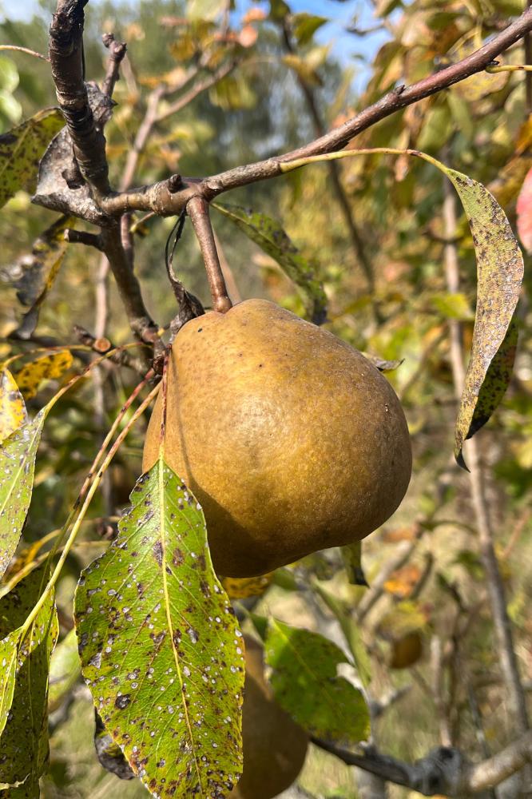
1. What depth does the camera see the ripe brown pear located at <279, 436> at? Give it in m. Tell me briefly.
Roughly 0.226 m.
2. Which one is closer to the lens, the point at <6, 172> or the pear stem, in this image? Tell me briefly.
The closer one is the pear stem.
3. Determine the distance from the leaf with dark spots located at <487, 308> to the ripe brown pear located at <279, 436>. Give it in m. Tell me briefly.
Best guess: 0.061 m.
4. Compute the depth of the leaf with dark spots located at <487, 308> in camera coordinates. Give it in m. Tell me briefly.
The leaf with dark spots located at <487, 308> sits about 0.219 m away.
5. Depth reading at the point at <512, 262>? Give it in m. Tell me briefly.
About 0.220 m from the camera.
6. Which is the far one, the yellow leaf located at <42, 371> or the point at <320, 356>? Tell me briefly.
The yellow leaf located at <42, 371> is more distant.
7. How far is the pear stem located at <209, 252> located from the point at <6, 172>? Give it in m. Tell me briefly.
About 0.099 m apart.
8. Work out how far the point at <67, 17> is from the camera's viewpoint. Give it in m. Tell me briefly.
Looks like 0.220 m.
